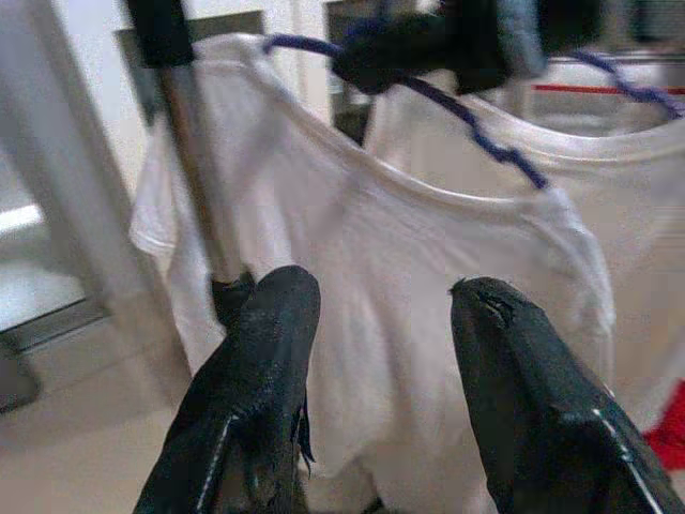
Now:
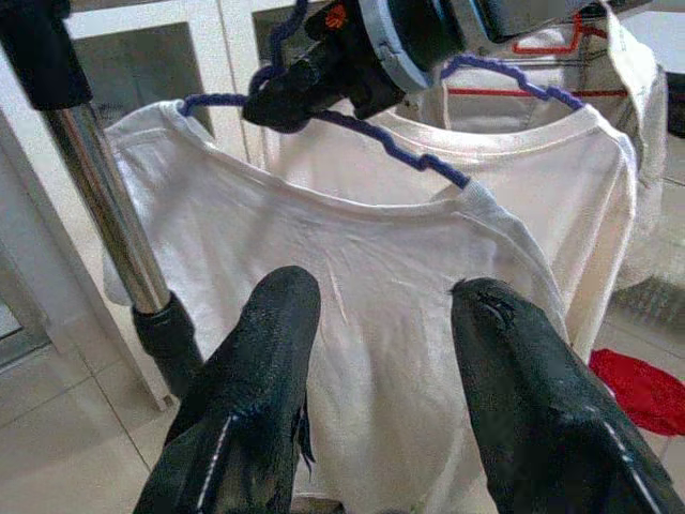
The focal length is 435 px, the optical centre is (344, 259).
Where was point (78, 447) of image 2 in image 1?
[128, 416]
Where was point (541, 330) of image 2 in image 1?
on the gripper
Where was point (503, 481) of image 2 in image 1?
on the gripper
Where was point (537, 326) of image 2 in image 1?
on the gripper
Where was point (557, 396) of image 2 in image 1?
on the gripper
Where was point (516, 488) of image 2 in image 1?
on the gripper
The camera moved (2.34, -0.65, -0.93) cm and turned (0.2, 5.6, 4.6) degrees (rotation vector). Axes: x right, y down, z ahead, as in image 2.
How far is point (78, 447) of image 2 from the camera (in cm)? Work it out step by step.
Same point in image 1: (128, 416)
Lens distortion: small
With the camera's turn undone = (128, 416) rotated by (-0.2, -5.6, -4.6) degrees = (86, 446)
Disparity in x = 86 - 78 = 8 px, too small to triangulate
Depth ≈ 94.8 cm
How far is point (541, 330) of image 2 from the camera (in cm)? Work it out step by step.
Same point in image 1: it moves with the camera, so can't triangulate
Depth ≈ 7.2 cm
